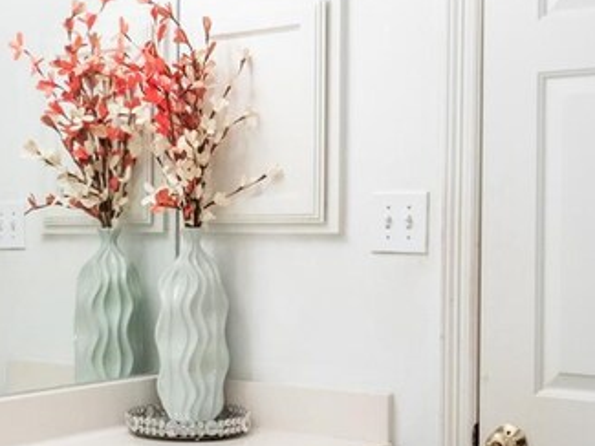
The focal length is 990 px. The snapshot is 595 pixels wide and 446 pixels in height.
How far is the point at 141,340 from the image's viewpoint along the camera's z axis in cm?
204

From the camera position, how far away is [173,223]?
210cm

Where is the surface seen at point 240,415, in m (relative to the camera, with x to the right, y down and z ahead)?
(-0.11, 0.37, 1.90)

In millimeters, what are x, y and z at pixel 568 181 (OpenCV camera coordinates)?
(452, -68, 1676)

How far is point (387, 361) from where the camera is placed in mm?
1823

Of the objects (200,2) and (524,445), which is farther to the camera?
(200,2)

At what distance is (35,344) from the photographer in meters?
1.81

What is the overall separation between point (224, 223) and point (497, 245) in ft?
1.89

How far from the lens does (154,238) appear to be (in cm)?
207

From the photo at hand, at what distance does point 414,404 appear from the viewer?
5.87 ft

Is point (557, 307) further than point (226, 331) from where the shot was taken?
No

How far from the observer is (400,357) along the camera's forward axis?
1809 mm

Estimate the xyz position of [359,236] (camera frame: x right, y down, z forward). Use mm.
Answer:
(117, 26, 1870)

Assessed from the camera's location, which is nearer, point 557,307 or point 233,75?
point 557,307

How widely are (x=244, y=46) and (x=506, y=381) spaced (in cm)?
84

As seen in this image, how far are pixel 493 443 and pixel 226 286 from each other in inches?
25.1

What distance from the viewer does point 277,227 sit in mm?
1960

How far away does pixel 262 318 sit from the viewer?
1979 mm

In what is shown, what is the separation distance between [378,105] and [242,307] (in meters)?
0.49

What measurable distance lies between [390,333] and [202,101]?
1.98ft

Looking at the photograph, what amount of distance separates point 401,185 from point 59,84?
26.3 inches
